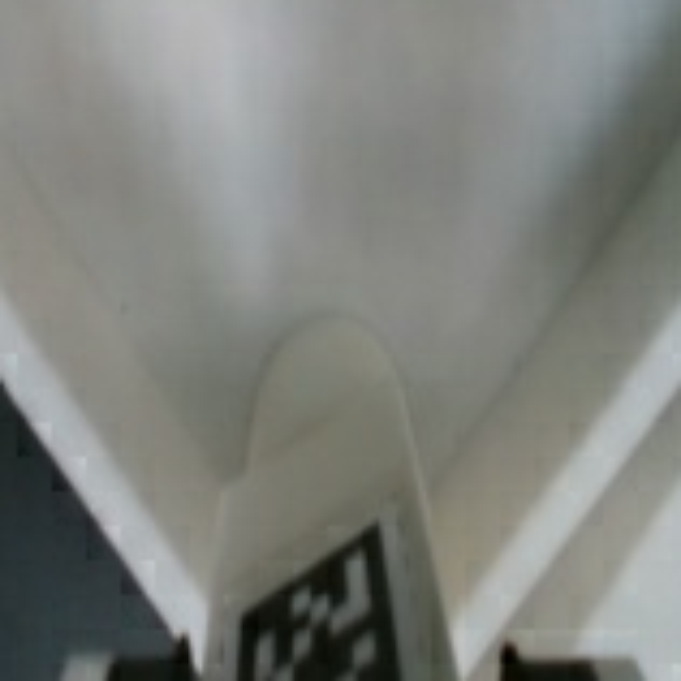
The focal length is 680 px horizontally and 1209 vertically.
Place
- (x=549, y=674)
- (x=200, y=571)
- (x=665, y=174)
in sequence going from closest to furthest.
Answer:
(x=549, y=674) → (x=200, y=571) → (x=665, y=174)

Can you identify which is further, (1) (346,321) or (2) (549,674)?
(1) (346,321)

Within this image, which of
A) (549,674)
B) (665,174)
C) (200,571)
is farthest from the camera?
(665,174)

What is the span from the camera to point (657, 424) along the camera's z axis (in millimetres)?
116

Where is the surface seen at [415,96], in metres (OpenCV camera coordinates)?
(0.014, -0.025, 0.127)

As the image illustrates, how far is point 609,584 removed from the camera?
0.12 metres

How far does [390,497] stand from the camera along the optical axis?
0.306 ft

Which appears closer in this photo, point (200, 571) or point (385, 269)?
point (200, 571)

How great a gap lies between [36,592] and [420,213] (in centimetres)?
9.4

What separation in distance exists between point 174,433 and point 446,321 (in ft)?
0.18

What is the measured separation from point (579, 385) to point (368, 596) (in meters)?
0.06

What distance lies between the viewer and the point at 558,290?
13.6cm

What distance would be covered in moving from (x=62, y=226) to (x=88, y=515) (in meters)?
0.04

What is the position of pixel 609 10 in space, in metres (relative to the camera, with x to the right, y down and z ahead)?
(0.048, -0.033, 0.127)

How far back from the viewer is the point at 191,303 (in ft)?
0.43

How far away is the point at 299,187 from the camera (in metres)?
0.13

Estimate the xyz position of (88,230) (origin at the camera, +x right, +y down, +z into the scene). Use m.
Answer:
(-0.048, -0.012, 0.126)

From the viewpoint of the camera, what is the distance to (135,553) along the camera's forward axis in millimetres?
104

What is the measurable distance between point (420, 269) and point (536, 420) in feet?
0.09

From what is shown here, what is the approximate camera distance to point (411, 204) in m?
0.13

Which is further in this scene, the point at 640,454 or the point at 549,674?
the point at 640,454

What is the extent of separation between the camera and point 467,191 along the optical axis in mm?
131

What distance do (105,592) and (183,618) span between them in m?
0.05
